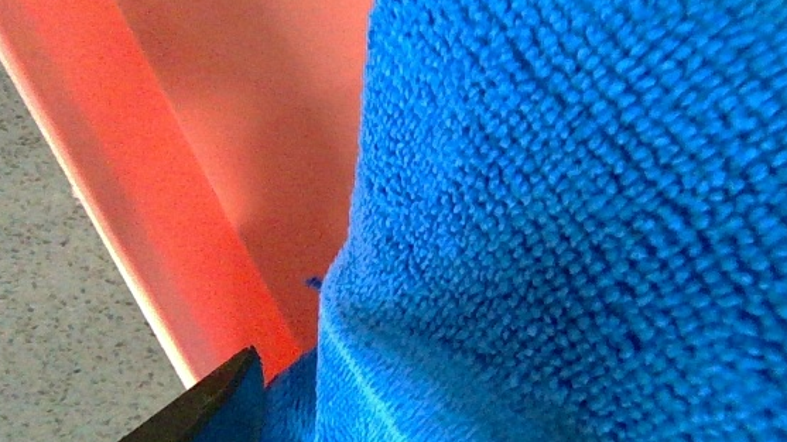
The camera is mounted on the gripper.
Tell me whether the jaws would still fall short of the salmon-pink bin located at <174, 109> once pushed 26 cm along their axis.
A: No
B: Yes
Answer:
A
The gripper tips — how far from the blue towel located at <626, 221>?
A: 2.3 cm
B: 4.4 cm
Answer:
B
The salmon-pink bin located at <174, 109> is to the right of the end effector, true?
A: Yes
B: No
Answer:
B
